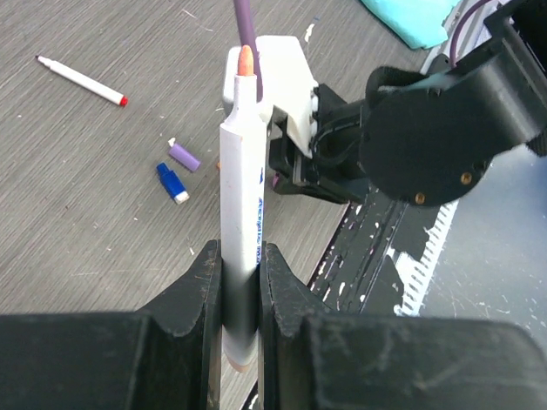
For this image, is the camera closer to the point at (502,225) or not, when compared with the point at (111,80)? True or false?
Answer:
false
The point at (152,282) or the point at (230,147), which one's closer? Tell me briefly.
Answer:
Closer: the point at (230,147)
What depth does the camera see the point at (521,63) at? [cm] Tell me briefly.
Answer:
Roughly 17.5 centimetres from the viewpoint.
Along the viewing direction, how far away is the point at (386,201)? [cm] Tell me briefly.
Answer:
Maybe 45.0 centimetres.
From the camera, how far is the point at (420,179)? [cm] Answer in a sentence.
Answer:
It's roughly 17.4 centimetres from the lens.
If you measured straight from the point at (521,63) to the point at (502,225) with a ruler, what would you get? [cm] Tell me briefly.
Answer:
Straight line: 40.7 centimetres.
